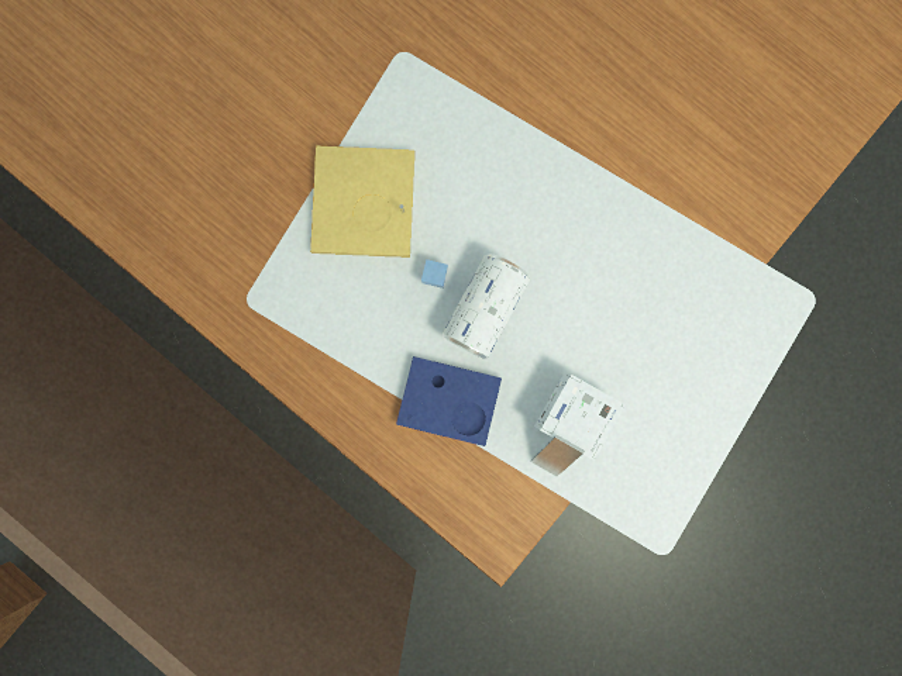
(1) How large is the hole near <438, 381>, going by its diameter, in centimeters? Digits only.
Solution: 1.6
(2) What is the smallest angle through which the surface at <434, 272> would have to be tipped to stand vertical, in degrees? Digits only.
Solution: 90
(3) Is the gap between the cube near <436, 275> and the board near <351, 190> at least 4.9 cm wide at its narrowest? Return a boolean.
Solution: False
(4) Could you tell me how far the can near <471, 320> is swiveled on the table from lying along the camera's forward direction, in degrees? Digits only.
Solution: 29
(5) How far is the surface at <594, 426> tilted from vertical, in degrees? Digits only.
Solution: 90
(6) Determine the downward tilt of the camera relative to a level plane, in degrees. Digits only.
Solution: 88
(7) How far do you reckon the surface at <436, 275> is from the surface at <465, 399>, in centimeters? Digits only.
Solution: 16.5
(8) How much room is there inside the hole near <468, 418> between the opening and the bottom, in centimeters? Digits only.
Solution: 0.8
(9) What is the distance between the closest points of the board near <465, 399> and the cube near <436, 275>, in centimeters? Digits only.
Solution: 9.7
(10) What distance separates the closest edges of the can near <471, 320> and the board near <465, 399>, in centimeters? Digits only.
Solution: 1.9
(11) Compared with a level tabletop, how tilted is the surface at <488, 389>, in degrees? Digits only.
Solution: 0
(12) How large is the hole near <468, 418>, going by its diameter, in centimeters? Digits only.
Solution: 4.4
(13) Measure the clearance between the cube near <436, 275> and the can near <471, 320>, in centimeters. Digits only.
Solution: 2.9
